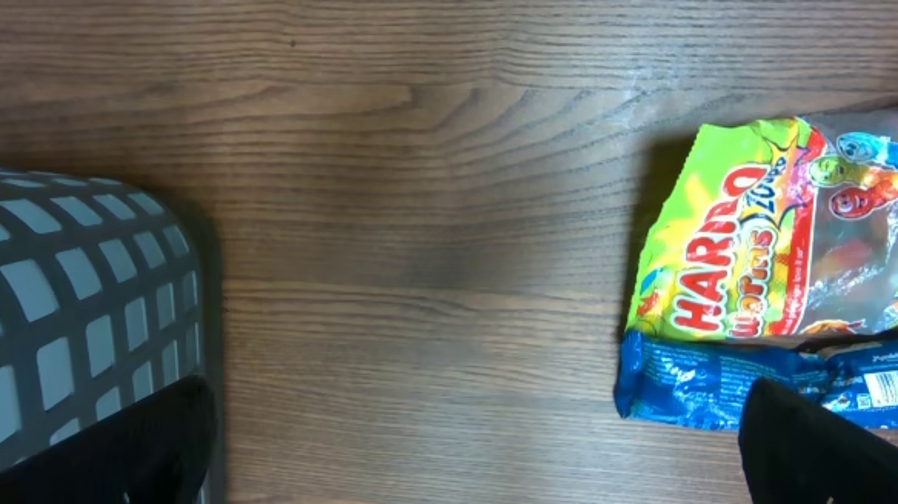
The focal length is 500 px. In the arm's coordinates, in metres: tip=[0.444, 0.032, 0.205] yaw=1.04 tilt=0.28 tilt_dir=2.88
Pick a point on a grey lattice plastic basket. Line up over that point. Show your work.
Grey lattice plastic basket: pixel (91, 314)
Spot straight below the gripper: (495, 221)
Error right in the picture ≈ -0.156 m
Error up in the picture ≈ -0.021 m
Picture right, in the arm's axes = (cos(yaw), sin(yaw)) = (cos(1.04), sin(1.04)) = (0.506, 0.862)
Picture up, in the arm's axes = (-sin(yaw), cos(yaw)) = (-0.862, 0.506)
Move = error right · picture right + error up · picture up = -0.156 · (0.506, 0.862) + (-0.021) · (-0.862, 0.506) = (-0.061, -0.145) m
Goal = tip + move = (0.444, 0.032) + (-0.061, -0.145) = (0.383, -0.113) m
Length of the move = √((-0.061)² + (-0.145)²) = 0.157 m
Already lined up (within 0.02 m)? 0.157 ≥ 0.02, so no
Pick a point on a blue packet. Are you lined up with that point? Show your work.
Blue packet: pixel (894, 375)
Spot straight below the gripper: (495, 221)
Error right in the picture ≈ 0.214 m
Error up in the picture ≈ -0.073 m
Picture right, in the arm's axes = (cos(yaw), sin(yaw)) = (cos(1.04), sin(1.04)) = (0.506, 0.862)
Picture up, in the arm's axes = (-sin(yaw), cos(yaw)) = (-0.862, 0.506)
Move = error right · picture right + error up · picture up = 0.214 · (0.506, 0.862) + (-0.073) · (-0.862, 0.506) = (0.171, 0.148) m
Goal = tip + move = (0.444, 0.032) + (0.171, 0.148) = (0.615, 0.180) m
Length of the move = √(0.171² + 0.148²) = 0.226 m
Lined up (within 0.02 m)? 0.226 ≥ 0.02, so no
